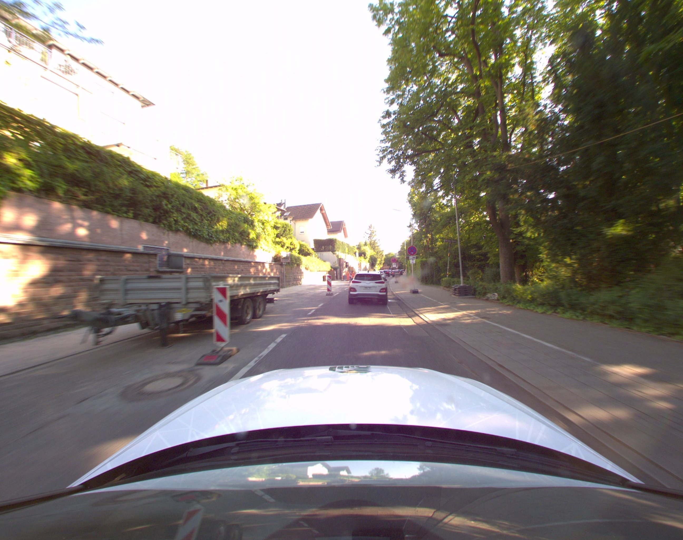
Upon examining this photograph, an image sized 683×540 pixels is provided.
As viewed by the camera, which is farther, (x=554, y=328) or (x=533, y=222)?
(x=533, y=222)

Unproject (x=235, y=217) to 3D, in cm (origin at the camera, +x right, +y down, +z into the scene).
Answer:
(-787, -356, 1808)

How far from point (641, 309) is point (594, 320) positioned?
1.13 m

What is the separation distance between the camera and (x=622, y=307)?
5643 millimetres

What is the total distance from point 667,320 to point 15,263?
14.0 meters

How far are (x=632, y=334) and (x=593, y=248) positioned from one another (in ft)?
8.25

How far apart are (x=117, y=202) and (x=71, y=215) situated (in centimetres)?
167

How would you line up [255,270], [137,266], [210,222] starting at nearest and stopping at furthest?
[137,266] < [210,222] < [255,270]

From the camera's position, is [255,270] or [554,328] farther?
[255,270]

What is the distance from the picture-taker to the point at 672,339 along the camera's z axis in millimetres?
4453

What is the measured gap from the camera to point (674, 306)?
14.7 feet

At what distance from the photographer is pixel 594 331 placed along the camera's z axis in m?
5.24

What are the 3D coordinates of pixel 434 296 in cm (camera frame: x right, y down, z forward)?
(458, 144, 1320)

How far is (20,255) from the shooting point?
6.05 metres

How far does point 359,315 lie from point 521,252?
41.6 ft

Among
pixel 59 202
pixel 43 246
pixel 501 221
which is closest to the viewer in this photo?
pixel 43 246

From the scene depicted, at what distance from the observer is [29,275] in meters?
6.24

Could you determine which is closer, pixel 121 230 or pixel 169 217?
pixel 121 230

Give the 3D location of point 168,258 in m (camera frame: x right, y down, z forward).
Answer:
(-9.42, -0.53, 13.54)

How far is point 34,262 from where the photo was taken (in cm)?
635

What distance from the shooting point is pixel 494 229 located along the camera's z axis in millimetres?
13053

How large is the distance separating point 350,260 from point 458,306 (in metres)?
44.2

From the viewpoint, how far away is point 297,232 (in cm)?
4957
